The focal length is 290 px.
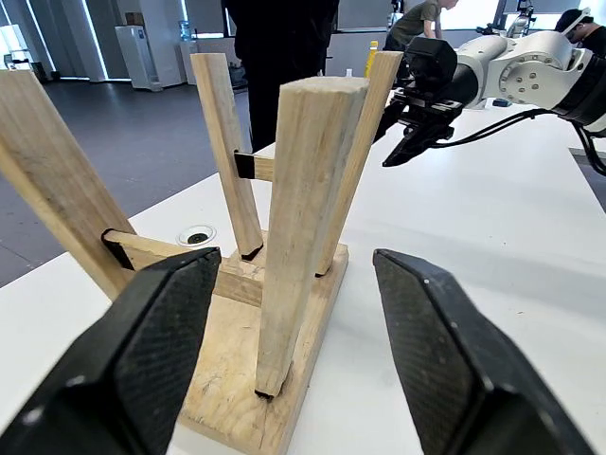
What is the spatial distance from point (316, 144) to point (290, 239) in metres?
0.041

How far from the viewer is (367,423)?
224 millimetres

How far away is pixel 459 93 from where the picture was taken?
1.024 ft

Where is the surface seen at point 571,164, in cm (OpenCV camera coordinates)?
(59.6, -17.3, 63.3)

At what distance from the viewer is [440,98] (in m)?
0.306

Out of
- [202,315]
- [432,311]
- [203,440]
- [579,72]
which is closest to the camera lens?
[432,311]

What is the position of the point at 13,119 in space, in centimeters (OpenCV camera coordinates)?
(-12.6, -5.3, 12.2)

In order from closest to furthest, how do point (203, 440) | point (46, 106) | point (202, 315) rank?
point (202, 315) → point (46, 106) → point (203, 440)

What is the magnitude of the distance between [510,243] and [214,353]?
1.356 ft

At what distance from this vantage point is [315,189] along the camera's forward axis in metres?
0.105

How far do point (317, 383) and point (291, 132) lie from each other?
0.728 feet

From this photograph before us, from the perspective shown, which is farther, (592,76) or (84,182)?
(592,76)

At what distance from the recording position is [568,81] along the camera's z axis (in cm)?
28.7

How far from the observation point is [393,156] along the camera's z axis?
1.091ft

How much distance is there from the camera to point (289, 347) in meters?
0.170

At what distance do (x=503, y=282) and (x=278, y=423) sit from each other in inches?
11.96

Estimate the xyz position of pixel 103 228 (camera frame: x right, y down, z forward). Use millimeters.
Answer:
(-119, -8, 171)

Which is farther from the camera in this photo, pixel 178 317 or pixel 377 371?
pixel 377 371

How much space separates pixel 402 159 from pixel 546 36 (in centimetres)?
18.9

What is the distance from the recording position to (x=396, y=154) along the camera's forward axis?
0.330 metres

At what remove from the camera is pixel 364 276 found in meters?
0.357

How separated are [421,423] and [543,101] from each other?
38.5cm

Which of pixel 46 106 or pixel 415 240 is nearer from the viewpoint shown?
pixel 46 106
